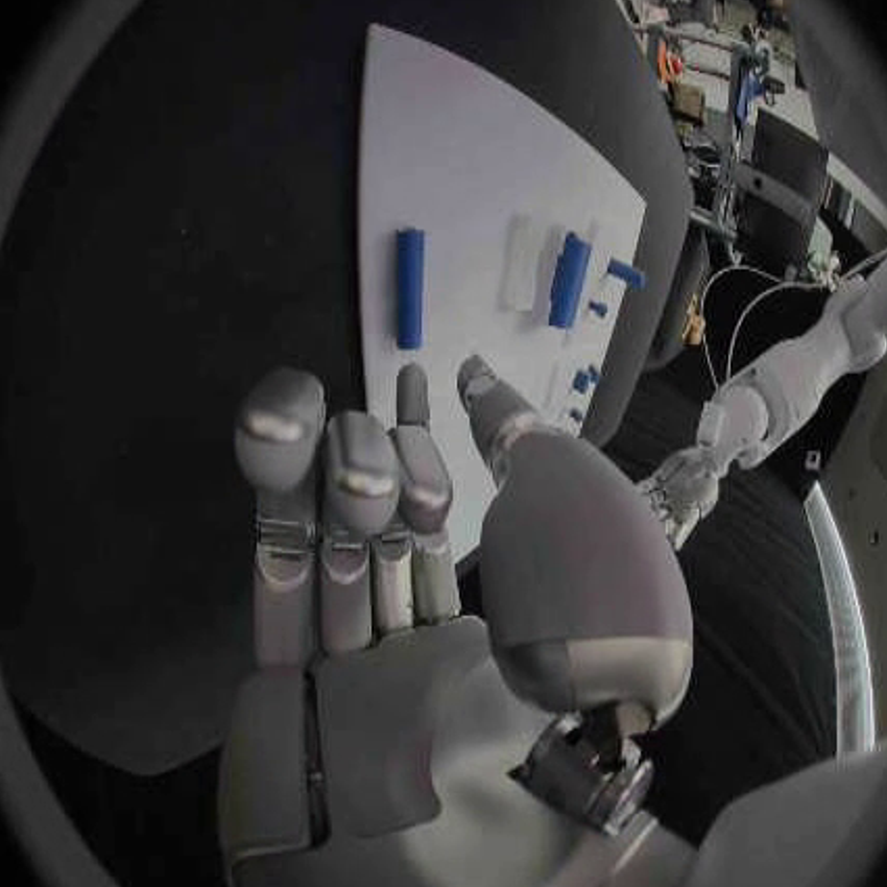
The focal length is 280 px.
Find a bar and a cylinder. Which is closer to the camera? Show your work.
Bar: at (410, 284), depth: about 12.5 cm
Cylinder: at (570, 276), depth: about 18.5 cm
Compare the depths: 12.5 < 18.5
Closer: bar
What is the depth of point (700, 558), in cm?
98.9
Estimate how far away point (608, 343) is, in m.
0.37
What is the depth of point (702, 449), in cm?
34.5
